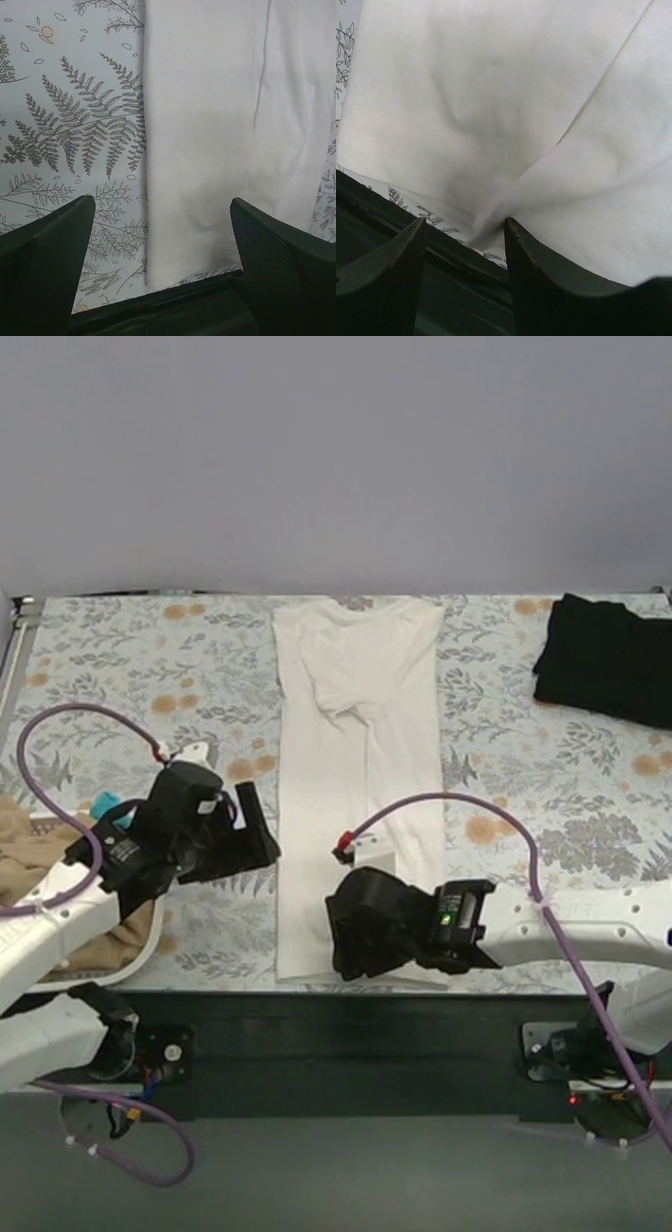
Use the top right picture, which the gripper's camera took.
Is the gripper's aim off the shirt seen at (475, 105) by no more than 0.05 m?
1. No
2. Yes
2. Yes
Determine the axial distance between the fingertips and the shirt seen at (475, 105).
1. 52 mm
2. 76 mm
1. 52 mm
